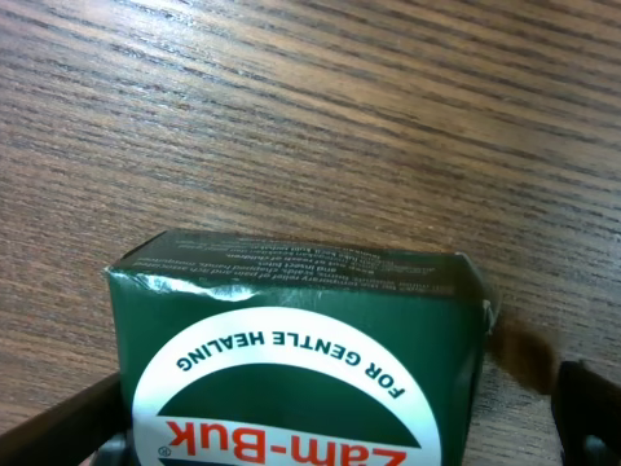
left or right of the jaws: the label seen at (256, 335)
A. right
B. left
B
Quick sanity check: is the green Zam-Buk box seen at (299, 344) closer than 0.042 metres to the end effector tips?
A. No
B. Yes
B
